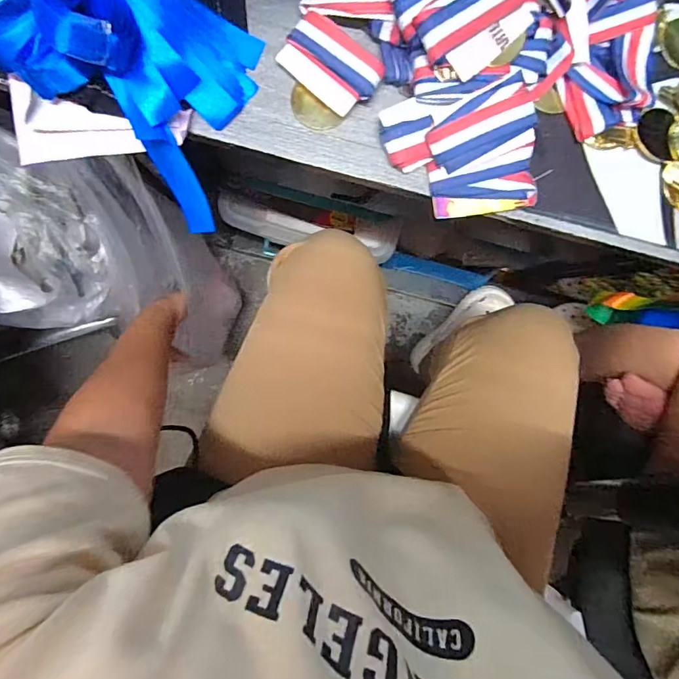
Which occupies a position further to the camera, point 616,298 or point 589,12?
point 616,298

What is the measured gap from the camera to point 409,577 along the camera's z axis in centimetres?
28.7

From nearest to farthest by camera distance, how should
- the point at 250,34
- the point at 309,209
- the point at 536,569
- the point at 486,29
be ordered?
the point at 486,29 < the point at 250,34 < the point at 536,569 < the point at 309,209

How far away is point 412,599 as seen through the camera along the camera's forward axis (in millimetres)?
275

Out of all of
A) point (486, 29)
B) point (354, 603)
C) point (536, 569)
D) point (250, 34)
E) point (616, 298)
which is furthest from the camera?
point (616, 298)

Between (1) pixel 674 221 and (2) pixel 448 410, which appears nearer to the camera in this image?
(1) pixel 674 221

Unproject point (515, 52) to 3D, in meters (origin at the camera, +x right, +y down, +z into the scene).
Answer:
(0.128, -0.210, 0.318)

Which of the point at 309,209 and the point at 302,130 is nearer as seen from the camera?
the point at 302,130

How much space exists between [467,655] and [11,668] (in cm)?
19.5

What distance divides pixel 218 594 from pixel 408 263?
30.42 inches

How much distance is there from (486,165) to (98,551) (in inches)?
13.30

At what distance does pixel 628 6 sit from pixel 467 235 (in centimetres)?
53.3

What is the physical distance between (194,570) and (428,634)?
12.5cm

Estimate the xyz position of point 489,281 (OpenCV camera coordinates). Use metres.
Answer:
(0.289, -0.119, 0.908)

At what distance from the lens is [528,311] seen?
21.13 inches

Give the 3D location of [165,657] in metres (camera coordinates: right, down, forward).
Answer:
(-0.064, 0.114, 0.189)

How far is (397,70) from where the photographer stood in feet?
1.10

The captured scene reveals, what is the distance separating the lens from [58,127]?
0.33 metres

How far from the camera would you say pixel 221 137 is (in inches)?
13.37

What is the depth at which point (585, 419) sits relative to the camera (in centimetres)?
79.0

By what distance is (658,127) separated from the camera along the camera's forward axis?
355 millimetres

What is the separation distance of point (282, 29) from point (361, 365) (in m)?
0.35

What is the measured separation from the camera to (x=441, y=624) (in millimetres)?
267
